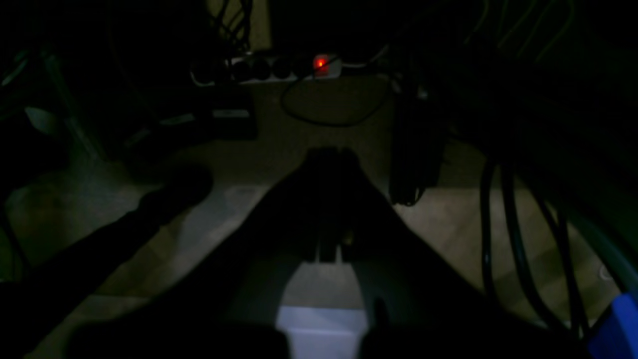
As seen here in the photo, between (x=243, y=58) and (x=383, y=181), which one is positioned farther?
(x=383, y=181)

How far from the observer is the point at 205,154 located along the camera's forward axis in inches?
31.62

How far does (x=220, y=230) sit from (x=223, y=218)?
0.183ft

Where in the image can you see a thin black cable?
[333, 125]

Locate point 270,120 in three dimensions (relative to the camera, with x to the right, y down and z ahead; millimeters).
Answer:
(-145, -166, 730)

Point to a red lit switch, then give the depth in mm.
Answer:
(321, 63), 540 mm

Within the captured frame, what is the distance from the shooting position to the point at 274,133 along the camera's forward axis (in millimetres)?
748

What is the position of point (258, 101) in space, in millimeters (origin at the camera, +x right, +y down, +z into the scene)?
(-171, -210, 706)

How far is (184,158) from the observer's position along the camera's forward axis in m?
0.815

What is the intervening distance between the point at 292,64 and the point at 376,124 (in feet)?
0.888

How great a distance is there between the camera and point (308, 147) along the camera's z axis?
760 mm

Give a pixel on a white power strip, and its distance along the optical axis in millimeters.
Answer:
[271, 62], 548 millimeters

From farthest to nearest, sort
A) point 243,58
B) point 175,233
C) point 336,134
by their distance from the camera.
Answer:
point 175,233 > point 336,134 > point 243,58

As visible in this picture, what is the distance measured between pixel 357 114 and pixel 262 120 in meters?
0.255

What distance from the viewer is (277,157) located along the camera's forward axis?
786 mm

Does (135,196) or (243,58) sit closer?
(243,58)

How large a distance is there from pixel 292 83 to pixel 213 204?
483 mm

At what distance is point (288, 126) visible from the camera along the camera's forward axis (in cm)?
73.3

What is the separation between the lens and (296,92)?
26.93 inches

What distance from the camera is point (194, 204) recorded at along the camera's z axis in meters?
0.825
